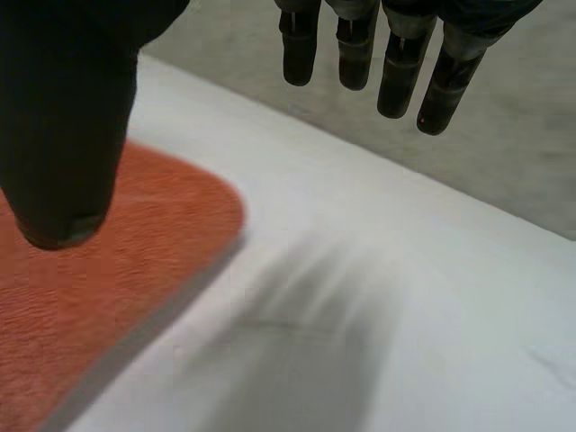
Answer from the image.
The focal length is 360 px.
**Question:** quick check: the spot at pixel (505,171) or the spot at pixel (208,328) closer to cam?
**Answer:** spot at pixel (208,328)

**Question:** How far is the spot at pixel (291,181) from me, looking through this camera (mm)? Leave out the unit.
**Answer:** 426

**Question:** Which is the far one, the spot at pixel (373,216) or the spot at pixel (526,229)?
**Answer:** spot at pixel (526,229)

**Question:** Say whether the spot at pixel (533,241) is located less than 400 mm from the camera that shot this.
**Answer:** No.

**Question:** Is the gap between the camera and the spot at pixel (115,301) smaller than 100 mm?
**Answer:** No.

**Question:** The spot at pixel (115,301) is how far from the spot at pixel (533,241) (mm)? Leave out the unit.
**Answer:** 543

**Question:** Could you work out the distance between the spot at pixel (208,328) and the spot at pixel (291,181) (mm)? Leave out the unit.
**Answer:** 247

